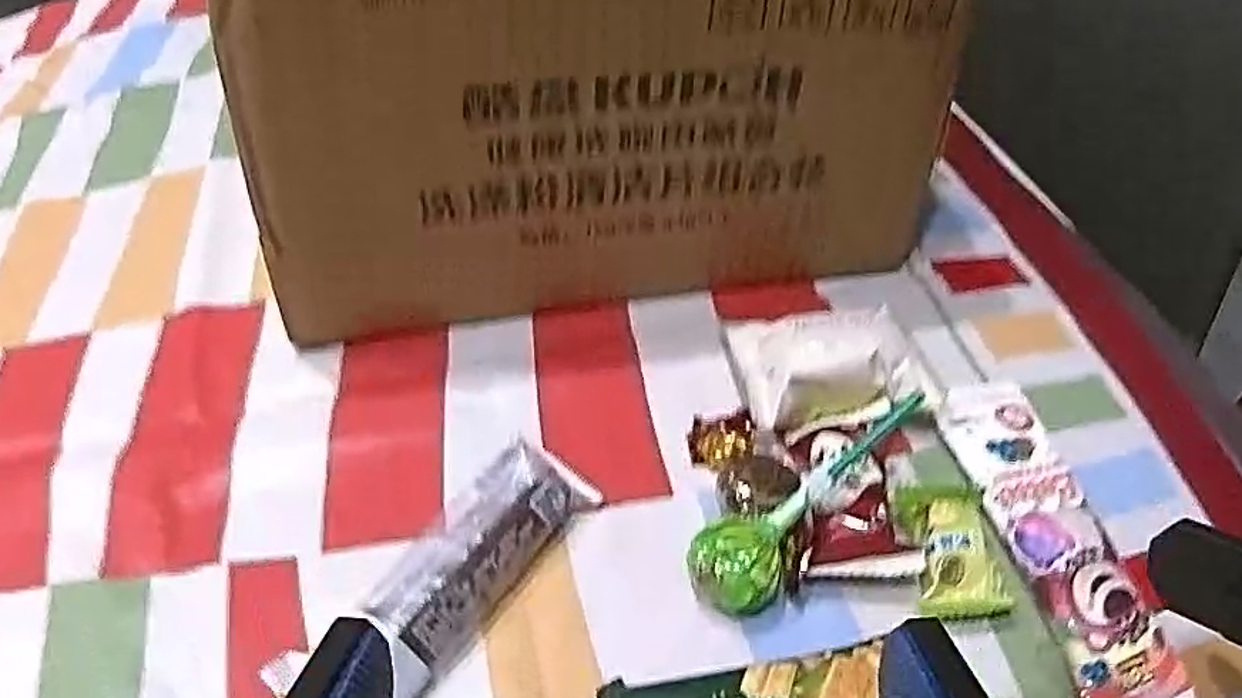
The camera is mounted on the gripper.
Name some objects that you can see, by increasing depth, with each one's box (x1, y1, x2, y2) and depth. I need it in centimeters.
green lollipop: [687, 392, 924, 618]; 21.8 cm
green snack packet: [890, 486, 1016, 620]; 22.9 cm
red candy packet: [789, 423, 923, 580]; 23.3 cm
brown wrapped candy: [716, 452, 800, 517]; 24.1 cm
brown wrapped candy: [688, 409, 756, 472]; 25.6 cm
white snack packet: [725, 308, 937, 439]; 26.2 cm

